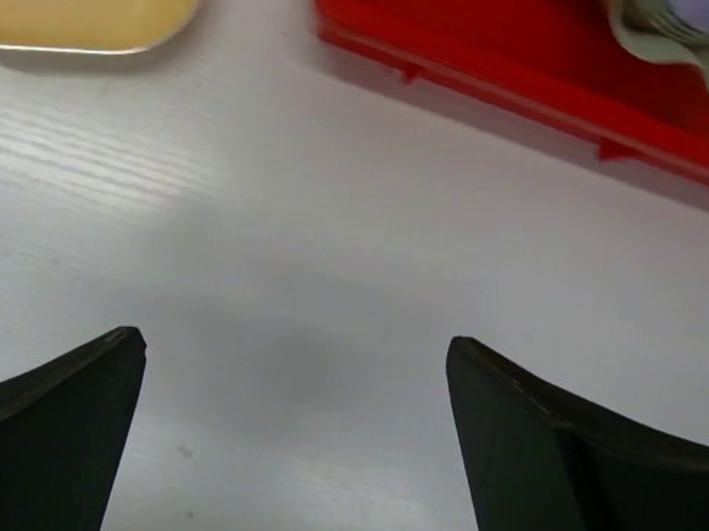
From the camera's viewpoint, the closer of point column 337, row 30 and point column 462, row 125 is point column 337, row 30.
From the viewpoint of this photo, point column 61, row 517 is 10 centimetres away.
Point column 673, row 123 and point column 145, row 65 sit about 35 centimetres from each other.
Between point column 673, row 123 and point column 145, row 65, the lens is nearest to point column 145, row 65.
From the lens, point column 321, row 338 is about 34 centimetres away.
